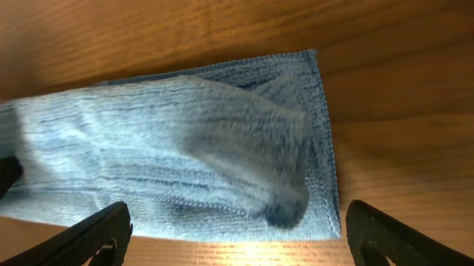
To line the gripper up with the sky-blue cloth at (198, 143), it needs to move 2.0 cm left.
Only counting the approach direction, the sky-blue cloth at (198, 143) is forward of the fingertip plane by 4.5 cm.
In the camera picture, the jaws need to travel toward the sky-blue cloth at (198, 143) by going up.
